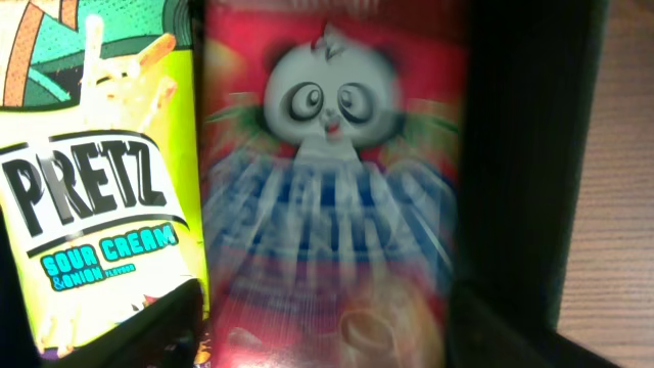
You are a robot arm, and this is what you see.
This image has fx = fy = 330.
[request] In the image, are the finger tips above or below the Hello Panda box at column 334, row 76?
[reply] below
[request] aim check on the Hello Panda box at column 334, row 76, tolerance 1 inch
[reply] no
